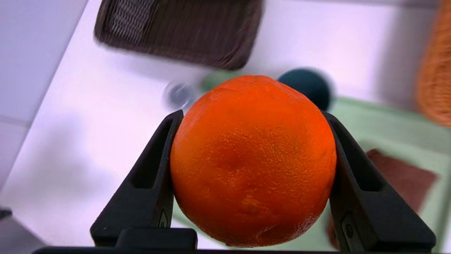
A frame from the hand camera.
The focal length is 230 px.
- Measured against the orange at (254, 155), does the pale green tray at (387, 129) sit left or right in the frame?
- Right.
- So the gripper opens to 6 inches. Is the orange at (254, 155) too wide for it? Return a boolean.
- False
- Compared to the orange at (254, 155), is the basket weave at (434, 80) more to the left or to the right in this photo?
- Right.
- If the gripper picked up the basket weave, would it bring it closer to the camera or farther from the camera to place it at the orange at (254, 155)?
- Closer.
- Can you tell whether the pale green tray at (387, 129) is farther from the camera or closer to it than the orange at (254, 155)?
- Farther.
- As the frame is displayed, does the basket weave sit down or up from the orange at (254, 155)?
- Up.
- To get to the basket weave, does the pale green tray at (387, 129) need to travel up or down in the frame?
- Up.
